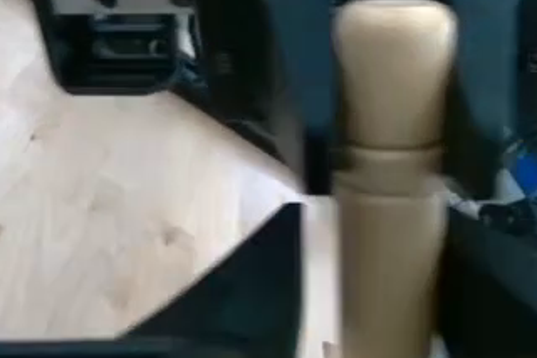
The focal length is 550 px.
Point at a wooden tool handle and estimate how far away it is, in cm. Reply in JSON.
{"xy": [393, 32], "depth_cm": 7.6}
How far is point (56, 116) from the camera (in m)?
0.452
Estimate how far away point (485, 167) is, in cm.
7.3
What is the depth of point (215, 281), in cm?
7.1
